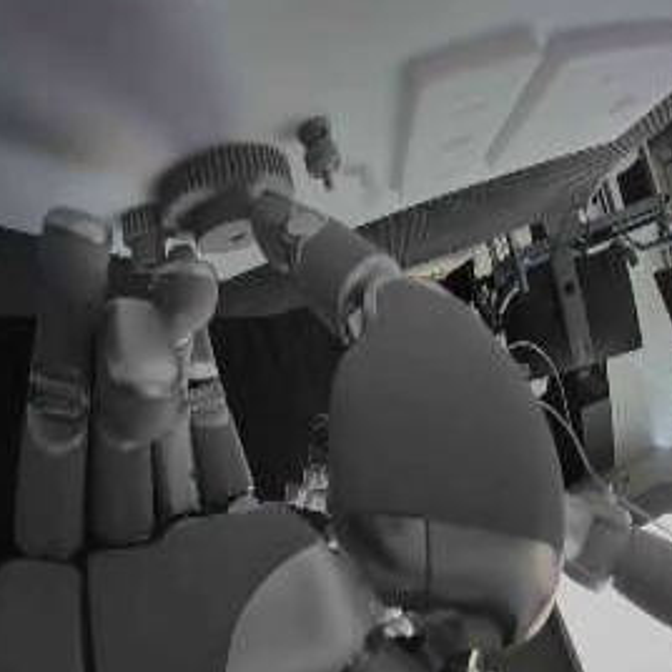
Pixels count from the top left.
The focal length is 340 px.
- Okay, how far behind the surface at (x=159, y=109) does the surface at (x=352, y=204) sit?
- 0.137 metres.
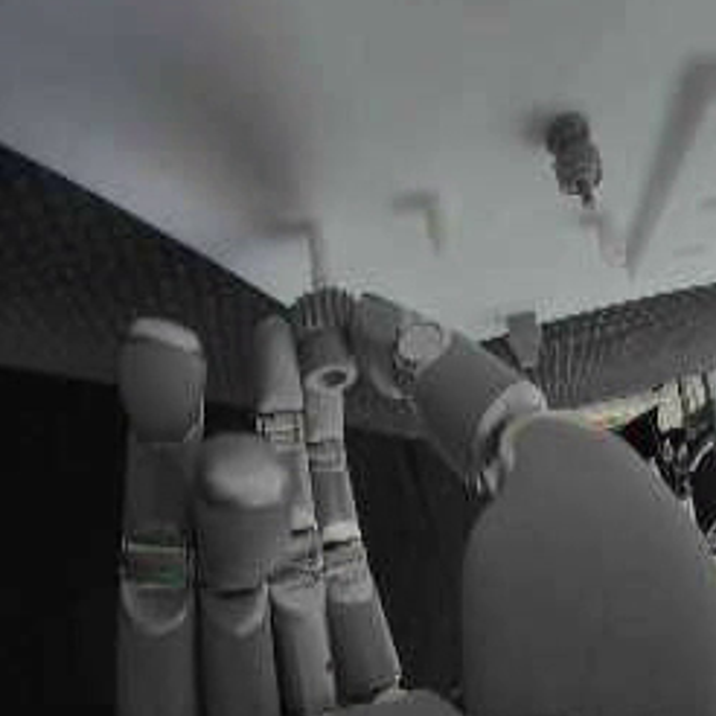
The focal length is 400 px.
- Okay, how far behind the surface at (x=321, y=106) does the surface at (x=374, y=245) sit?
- 0.056 metres.
